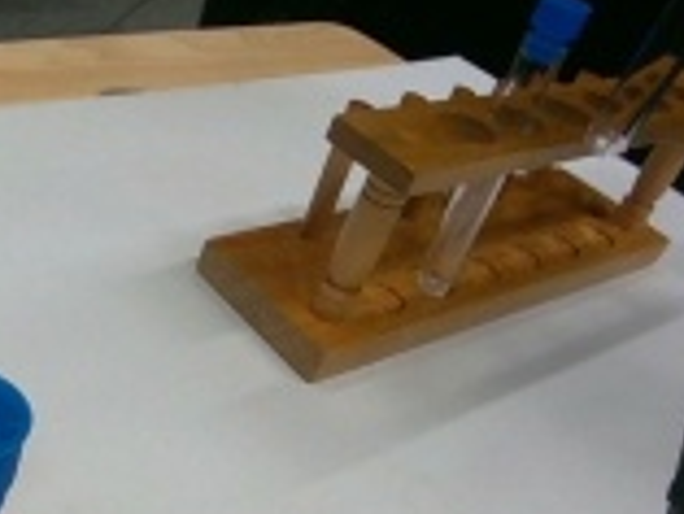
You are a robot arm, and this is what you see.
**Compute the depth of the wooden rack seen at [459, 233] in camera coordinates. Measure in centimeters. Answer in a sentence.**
The depth is 37.1cm.

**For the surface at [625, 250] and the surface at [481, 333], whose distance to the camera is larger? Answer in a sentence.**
The surface at [625, 250] is farther.

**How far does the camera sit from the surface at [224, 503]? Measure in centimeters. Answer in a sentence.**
The surface at [224, 503] sits about 27.1cm away.

